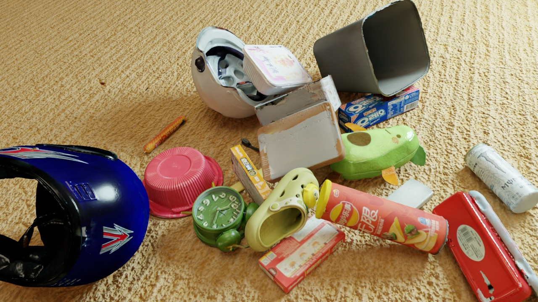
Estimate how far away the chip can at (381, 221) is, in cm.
67.3
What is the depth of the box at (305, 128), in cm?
84.2
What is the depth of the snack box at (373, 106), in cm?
96.1
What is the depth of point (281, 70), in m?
0.93
